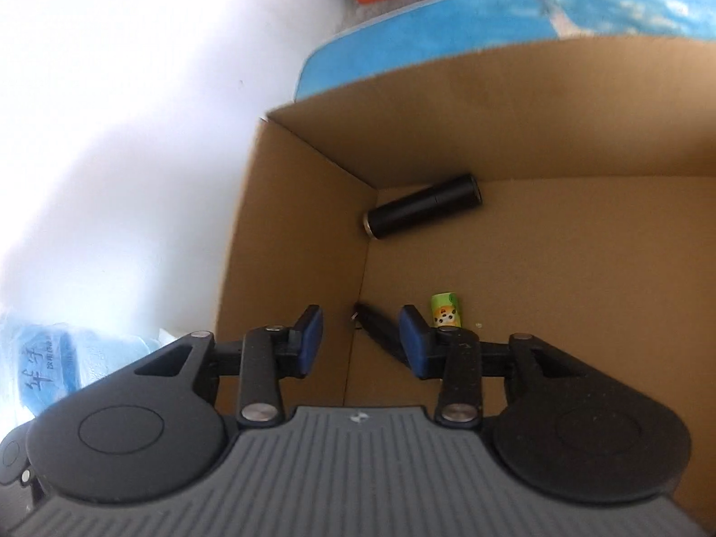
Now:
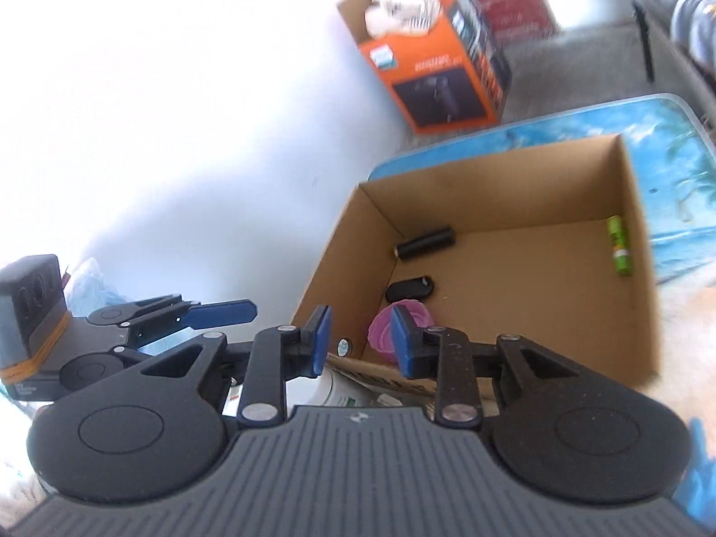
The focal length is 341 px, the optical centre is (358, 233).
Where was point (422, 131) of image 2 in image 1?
[366, 0]
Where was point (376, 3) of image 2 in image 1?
out of view
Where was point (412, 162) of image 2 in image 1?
[372, 42]
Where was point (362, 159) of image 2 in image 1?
[298, 44]
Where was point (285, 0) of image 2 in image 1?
out of view
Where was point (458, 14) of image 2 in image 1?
out of view
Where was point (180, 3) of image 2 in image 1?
out of view
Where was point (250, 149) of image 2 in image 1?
[150, 73]
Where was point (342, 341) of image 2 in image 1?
hidden
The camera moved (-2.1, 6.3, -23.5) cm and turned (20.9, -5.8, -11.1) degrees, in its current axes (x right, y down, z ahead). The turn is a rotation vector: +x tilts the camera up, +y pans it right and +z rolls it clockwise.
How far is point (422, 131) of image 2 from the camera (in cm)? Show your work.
In image 1: (366, 0)
Lens distortion: too large to triangulate
Depth ≈ 155.6 cm
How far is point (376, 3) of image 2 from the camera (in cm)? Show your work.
In image 1: out of view, so can't triangulate
Depth ≈ 123.4 cm
